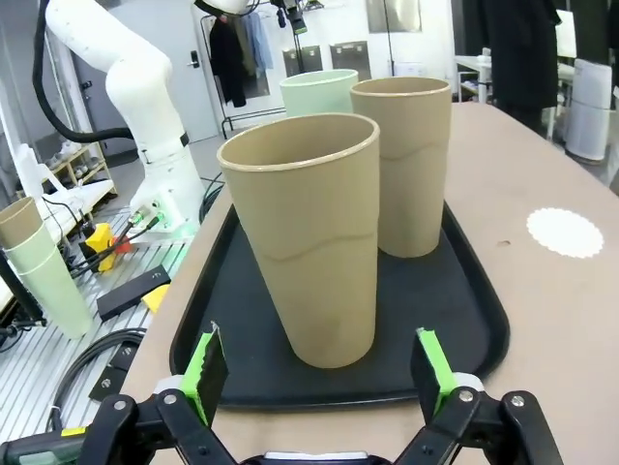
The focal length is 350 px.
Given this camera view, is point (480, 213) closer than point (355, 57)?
Yes

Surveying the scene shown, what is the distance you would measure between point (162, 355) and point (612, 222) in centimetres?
51.3

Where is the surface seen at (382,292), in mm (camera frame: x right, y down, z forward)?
(60, 41, 292)

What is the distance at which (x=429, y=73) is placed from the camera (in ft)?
11.611

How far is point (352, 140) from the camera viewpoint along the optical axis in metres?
0.201

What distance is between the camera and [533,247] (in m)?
0.308

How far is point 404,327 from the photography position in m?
0.256

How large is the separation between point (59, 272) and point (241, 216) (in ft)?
1.508

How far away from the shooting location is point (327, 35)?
11.048ft

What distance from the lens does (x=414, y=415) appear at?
20.0 cm

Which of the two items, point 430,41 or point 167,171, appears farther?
point 430,41

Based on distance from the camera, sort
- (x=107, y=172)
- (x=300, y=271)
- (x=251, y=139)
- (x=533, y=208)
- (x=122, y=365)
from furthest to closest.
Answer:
(x=107, y=172) → (x=122, y=365) → (x=533, y=208) → (x=251, y=139) → (x=300, y=271)

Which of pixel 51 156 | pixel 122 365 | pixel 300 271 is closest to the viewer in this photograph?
pixel 300 271

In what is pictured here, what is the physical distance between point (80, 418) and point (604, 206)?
75.6 centimetres

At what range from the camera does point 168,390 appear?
0.319ft

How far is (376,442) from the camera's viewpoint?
18.9cm

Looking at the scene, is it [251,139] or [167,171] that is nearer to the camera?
[251,139]

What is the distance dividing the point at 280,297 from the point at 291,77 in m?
0.276

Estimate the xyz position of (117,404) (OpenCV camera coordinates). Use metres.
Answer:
(-0.059, 0.049, 0.088)

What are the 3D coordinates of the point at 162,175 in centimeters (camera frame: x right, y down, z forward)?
(-31.3, -14.3, 68.5)

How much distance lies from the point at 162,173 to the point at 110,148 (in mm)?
4540

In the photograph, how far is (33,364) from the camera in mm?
450

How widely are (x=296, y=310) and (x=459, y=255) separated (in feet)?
0.602
